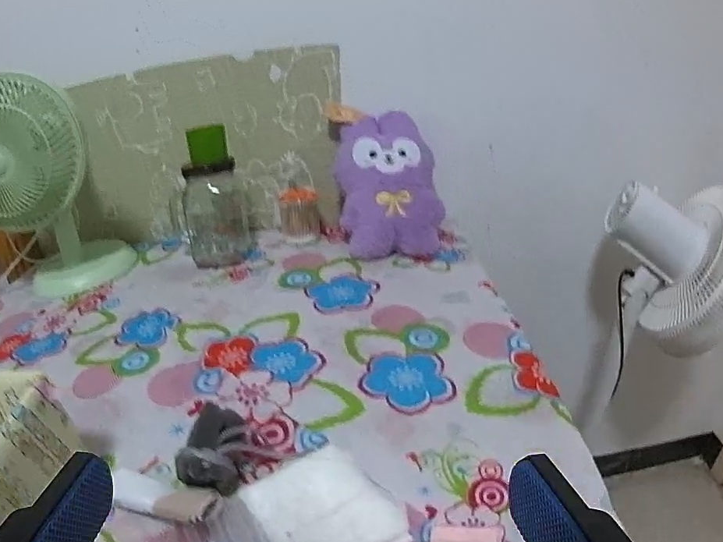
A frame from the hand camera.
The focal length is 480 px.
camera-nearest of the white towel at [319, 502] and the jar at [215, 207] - the white towel
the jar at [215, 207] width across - 8.3 centimeters
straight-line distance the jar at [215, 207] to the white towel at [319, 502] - 43.7 centimeters
